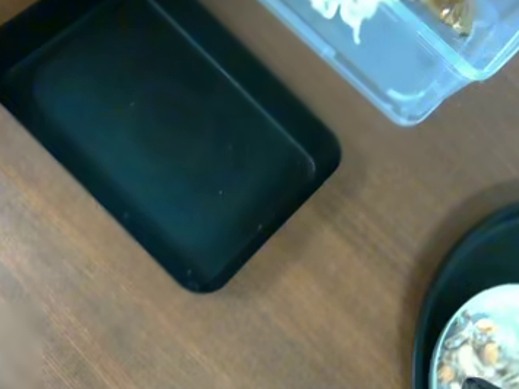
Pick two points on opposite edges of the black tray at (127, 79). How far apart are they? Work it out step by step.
Real size ≈ 19.7 cm
Opposite edges: (82, 182), (230, 34)
Size in the image = √((230 - 82)² + (182 - 34)²) = 209 px
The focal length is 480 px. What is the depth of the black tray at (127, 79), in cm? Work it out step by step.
Distance from the camera = focal length × real size / size in the image = 480 × 19.7 / 209 = 45.2 cm
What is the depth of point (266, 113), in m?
0.446
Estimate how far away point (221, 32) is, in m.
0.447
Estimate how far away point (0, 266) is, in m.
0.378
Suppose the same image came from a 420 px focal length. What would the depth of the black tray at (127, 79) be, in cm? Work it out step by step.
Distance from the camera = focal length × real size / size in the image = 420 × 19.7 / 209 = 39.6 cm
